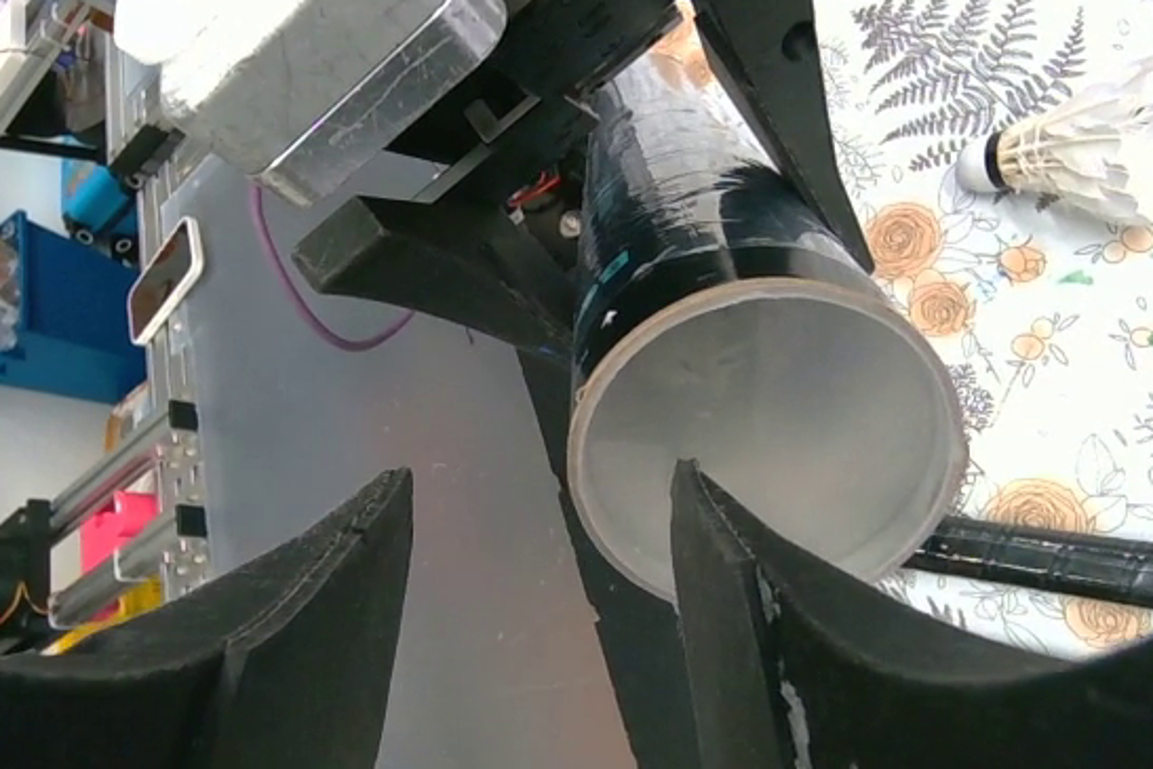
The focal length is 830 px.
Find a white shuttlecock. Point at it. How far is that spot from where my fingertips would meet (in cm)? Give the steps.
Where the fingertips would meet: pixel (541, 484), depth: about 14.9 cm
White shuttlecock: pixel (1103, 152), depth: about 31.2 cm
Forward = object depth - fingertip depth = 31.2 - 14.9 = 16.3 cm
Right of the fingertips: about 21.3 cm
Down from the fingertips: about -10.5 cm
Distance = sqrt(forward^2 + right^2 + down^2) = sqrt(16.3^2 + 21.3^2 + (-10.5)^2) = 28.8 cm
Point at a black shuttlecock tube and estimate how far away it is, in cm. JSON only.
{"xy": [743, 348], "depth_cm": 14.3}
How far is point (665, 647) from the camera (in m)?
0.444
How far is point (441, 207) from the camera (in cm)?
20.1
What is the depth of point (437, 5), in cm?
10.1
